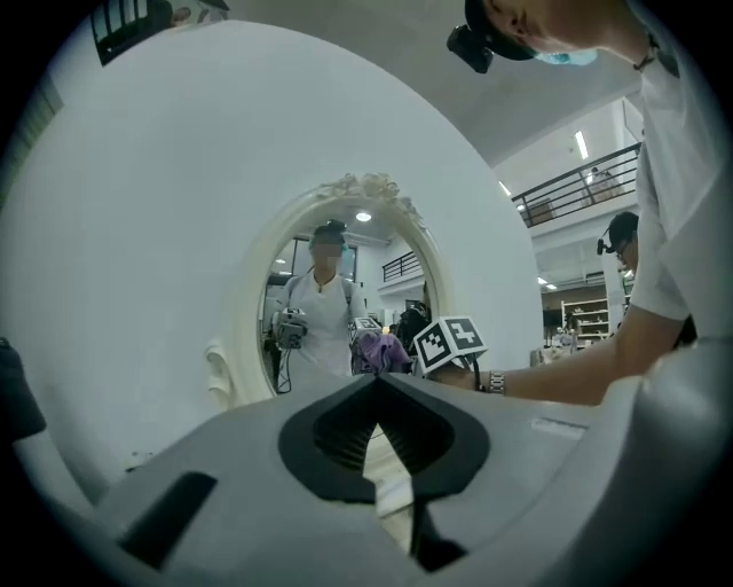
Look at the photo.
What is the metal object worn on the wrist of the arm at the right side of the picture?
It is a wristwatch with a metal band.
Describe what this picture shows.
A gripper's jaws are in the foreground facing an ornate white-framed mirror that reflects a person in a white shirt, while a person on the right reaches in with a cube of black and white markers near their hand and a purple cloth.
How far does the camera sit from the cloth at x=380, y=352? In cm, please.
about 36.4 centimetres
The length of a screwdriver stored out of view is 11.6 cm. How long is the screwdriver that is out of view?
The screwdriver is 11.6 cm long.
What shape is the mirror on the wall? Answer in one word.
Oval
